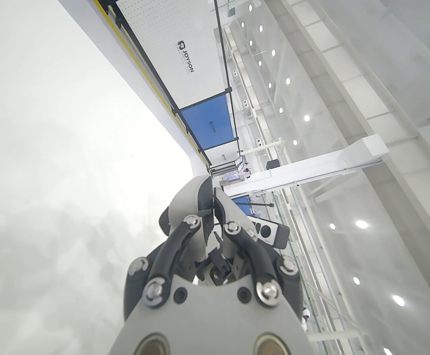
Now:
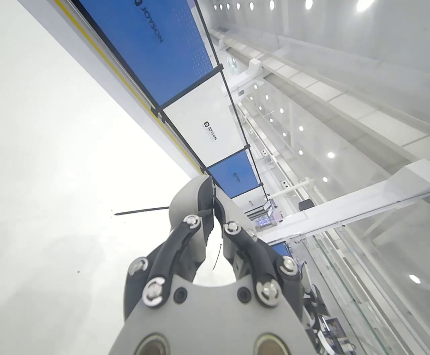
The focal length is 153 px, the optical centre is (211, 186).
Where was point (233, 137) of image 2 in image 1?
[214, 75]
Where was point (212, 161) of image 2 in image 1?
[186, 102]
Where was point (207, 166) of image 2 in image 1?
[179, 107]
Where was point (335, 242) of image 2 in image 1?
[287, 198]
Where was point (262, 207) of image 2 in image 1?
[234, 162]
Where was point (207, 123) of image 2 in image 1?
[182, 43]
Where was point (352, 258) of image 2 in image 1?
[296, 210]
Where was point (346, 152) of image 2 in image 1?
[321, 116]
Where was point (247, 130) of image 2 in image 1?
[232, 71]
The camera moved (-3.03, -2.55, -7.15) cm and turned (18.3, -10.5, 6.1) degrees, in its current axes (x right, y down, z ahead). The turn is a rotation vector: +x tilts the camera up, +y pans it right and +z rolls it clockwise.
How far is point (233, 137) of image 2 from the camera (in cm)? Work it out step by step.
Same point in image 1: (214, 75)
Lens distortion: small
Without the rotation = (214, 75) rotated by (-18.3, 10.5, -6.1) degrees = (232, 135)
Parallax in y = 135 - 137 = -2 px, too small to triangulate
Estimated depth ~ 235.8 cm
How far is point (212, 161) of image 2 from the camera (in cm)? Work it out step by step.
Same point in image 1: (186, 102)
Lens distortion: small
Without the rotation = (186, 102) rotated by (-18.3, 10.5, -6.1) degrees = (210, 160)
Parallax in x = 210 - 212 = -2 px, too small to triangulate
Estimated depth ~ 267.6 cm
